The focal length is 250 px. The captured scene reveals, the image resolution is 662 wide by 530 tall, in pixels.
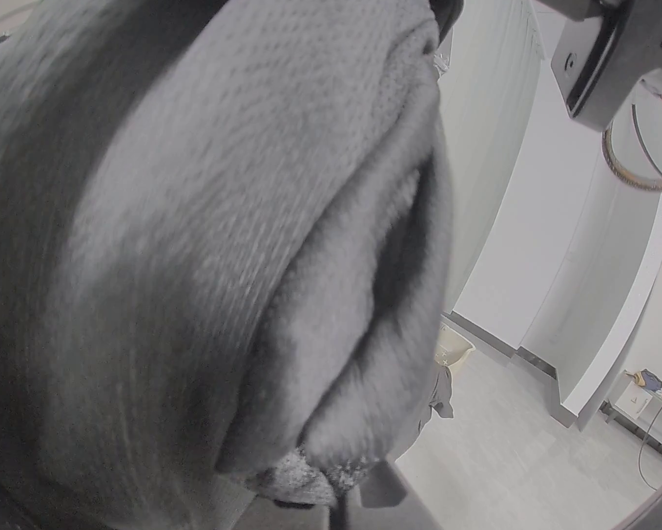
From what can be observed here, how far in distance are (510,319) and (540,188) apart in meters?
1.20

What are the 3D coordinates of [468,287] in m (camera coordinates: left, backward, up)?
(-1.282, -2.185, -0.206)

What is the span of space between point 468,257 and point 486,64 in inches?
57.06

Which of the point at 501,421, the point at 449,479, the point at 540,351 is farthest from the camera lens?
the point at 540,351

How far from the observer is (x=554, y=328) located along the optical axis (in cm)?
173.4

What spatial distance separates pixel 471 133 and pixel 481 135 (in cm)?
14.8

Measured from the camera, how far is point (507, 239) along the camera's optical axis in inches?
78.25

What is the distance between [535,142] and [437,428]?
251.7 centimetres

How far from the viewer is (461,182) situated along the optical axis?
1.45m

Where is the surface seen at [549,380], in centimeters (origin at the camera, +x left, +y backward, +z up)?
(-193.4, -166.4, -99.6)

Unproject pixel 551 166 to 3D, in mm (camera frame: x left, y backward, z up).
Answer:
(-1969, -1743, 905)

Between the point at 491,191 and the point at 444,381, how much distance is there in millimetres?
1887

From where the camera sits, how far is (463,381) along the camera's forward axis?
46.89 inches

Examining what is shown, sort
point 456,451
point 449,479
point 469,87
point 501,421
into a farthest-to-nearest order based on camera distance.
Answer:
1. point 469,87
2. point 501,421
3. point 456,451
4. point 449,479

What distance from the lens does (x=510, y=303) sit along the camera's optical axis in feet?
6.36

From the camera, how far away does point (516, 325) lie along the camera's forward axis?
6.193ft

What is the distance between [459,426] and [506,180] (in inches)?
81.09

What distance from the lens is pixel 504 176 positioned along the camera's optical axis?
6.073ft

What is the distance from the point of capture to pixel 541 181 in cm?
180.3

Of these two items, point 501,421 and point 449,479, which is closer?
point 449,479

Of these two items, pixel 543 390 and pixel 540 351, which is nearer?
pixel 543 390

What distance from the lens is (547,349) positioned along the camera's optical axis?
176.7cm
